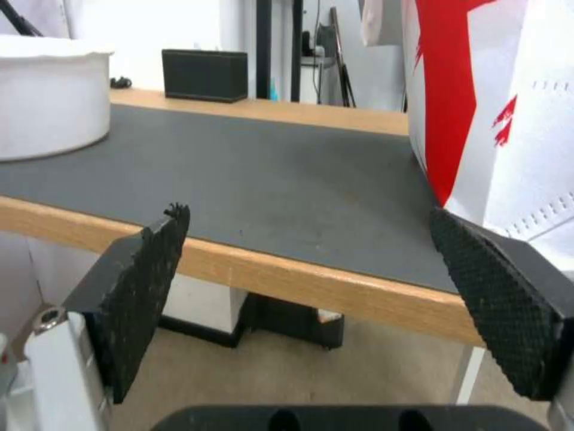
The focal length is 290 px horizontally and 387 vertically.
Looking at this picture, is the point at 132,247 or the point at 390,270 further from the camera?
the point at 390,270

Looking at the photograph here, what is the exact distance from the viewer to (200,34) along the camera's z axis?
0.877 meters

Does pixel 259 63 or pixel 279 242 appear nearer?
pixel 279 242

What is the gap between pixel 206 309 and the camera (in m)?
1.176

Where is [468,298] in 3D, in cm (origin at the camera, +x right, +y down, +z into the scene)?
(6.4, 2.2, 10.1)

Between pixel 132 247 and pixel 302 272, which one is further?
pixel 302 272

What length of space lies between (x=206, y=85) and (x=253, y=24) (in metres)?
0.410

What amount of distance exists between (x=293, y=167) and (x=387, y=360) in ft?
3.266

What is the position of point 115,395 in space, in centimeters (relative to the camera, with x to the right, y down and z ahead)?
(-4.6, 3.7, 7.7)

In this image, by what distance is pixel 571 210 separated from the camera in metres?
0.188

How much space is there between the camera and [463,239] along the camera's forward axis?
0.104 m

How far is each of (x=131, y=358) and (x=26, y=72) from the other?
39.8cm

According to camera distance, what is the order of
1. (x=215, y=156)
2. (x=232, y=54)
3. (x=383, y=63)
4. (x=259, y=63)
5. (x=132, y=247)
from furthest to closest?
(x=383, y=63) → (x=259, y=63) → (x=232, y=54) → (x=215, y=156) → (x=132, y=247)

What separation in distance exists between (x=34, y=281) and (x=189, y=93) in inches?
45.21

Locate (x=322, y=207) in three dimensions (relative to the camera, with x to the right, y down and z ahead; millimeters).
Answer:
(37, -5, 301)

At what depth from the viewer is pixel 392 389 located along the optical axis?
1.060 m

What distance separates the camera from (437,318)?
8.12 inches

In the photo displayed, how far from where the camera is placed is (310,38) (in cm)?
212.5

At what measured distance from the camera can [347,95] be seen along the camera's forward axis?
9.282ft

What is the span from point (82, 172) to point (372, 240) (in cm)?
35.0

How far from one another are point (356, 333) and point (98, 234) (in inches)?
45.77

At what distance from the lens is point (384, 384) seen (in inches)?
42.37

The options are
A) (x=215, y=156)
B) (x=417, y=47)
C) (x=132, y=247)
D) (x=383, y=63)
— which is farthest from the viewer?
(x=383, y=63)
